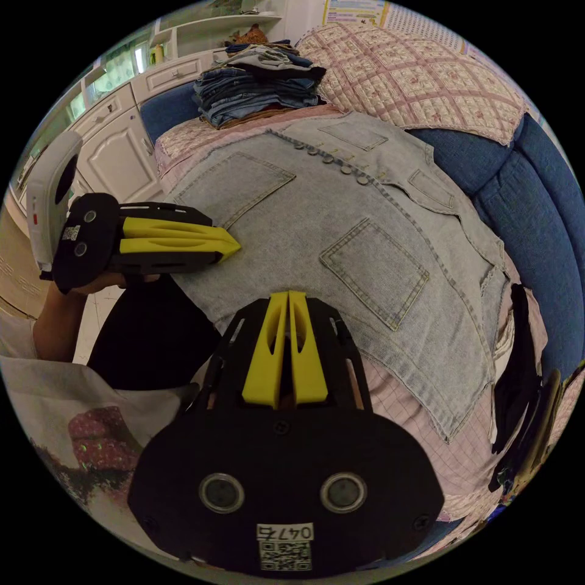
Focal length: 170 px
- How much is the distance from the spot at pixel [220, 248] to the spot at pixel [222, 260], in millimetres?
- 32 mm
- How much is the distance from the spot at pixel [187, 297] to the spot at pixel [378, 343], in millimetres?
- 435 mm
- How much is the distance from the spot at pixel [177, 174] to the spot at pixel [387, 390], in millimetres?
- 1052 mm
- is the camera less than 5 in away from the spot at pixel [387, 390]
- no
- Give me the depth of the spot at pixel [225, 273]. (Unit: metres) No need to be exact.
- 0.37 m
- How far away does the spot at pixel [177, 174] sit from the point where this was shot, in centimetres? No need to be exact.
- 52 cm
